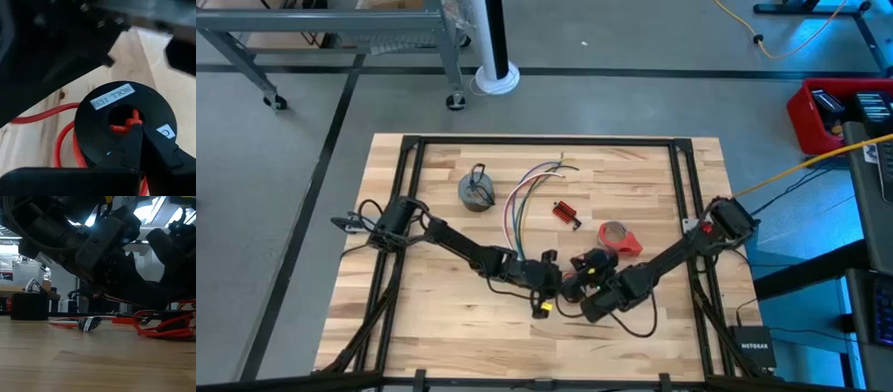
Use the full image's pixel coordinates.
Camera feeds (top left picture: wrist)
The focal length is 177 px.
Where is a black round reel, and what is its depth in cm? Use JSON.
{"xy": [109, 100], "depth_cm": 11.7}
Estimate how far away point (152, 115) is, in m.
0.111
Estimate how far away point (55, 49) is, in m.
0.089
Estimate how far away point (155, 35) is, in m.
0.194
